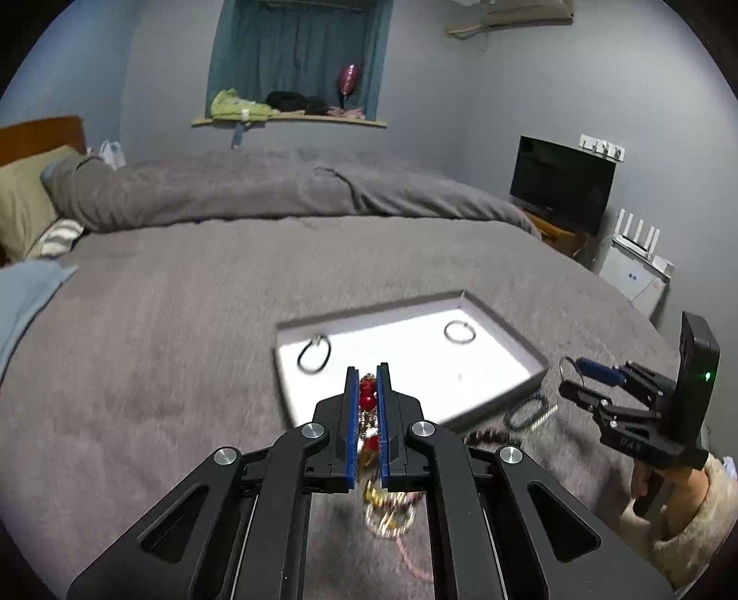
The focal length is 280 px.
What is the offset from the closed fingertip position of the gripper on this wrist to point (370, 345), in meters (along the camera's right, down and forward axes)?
(0.002, 0.016, 0.231)

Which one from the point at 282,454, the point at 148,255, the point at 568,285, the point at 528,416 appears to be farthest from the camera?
the point at 568,285

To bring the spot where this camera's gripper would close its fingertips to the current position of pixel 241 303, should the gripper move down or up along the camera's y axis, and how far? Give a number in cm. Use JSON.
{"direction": "up", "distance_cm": 3.7}

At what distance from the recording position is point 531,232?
1025 millimetres

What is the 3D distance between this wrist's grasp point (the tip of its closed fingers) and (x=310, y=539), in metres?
0.143

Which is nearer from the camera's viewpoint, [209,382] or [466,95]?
[209,382]

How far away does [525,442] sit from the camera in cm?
23.8

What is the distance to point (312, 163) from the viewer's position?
101.0 cm

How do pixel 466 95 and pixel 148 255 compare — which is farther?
pixel 466 95

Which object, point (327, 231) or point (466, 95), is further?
point (466, 95)

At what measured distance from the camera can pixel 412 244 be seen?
672 millimetres

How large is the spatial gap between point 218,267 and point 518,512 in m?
0.567

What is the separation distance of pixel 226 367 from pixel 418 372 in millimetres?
228

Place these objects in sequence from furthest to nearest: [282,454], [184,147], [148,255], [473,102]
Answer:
[473,102]
[184,147]
[148,255]
[282,454]

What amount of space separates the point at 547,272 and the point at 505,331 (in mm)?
407

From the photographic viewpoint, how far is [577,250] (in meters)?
1.336

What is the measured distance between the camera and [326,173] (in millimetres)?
844

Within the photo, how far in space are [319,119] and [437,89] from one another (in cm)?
115.0

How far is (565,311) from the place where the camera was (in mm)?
473

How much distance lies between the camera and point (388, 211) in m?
0.835

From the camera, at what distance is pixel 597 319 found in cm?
45.4

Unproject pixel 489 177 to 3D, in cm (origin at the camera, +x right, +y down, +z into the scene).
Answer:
(100.3, -107.4, 205.5)

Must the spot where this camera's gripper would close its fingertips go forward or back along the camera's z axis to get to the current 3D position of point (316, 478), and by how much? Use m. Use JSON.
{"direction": "back", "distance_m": 0.069}

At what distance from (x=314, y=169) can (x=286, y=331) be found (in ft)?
2.419

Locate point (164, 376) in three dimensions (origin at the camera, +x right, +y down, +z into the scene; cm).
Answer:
(-24.3, 8.5, 26.7)

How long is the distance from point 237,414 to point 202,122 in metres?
2.263

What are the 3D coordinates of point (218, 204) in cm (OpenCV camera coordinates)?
(-42.7, -28.7, 68.8)
